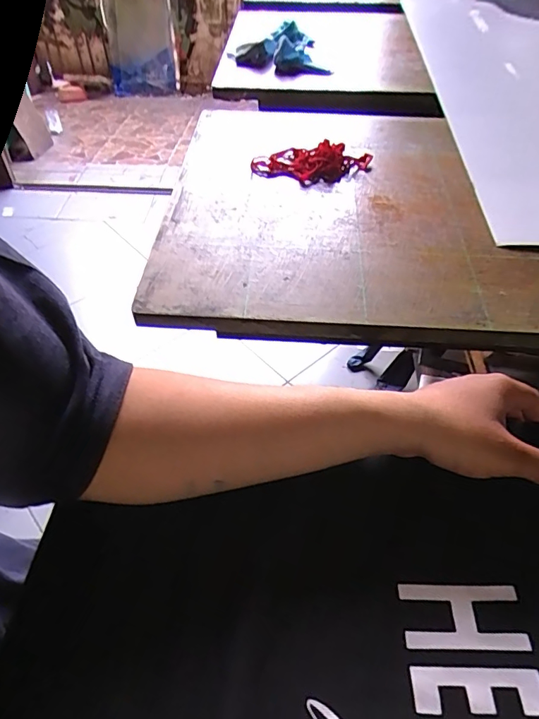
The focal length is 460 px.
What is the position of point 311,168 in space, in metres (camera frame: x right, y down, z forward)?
(0.048, -0.216, 0.526)

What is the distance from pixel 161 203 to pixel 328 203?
5.663 ft

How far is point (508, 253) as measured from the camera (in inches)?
17.14

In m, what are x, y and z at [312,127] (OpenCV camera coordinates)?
(0.061, -0.326, 0.652)

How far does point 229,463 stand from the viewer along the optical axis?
0.839 feet

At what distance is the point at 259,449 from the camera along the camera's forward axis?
25.6 centimetres

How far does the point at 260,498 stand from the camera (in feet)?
0.892

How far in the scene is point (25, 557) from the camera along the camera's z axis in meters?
0.495

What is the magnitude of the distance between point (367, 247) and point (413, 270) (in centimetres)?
5.1

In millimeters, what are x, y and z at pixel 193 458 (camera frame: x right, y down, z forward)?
(-41, 54, 252)

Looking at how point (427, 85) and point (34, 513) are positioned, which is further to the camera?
point (427, 85)

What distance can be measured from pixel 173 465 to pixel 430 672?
164mm

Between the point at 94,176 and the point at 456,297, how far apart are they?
2.256 metres

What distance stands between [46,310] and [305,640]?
21.8 cm

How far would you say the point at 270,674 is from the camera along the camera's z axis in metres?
0.227

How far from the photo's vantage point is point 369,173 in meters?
0.531

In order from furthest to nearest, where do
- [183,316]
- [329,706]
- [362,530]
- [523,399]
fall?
[183,316] → [523,399] → [362,530] → [329,706]

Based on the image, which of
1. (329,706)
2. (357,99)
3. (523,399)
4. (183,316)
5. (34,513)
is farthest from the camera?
(357,99)

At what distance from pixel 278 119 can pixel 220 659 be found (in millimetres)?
654

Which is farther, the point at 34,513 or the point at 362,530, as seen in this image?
the point at 34,513

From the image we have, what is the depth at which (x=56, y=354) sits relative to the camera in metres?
0.235

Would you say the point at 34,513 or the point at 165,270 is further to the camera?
the point at 34,513

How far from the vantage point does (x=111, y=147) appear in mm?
2449
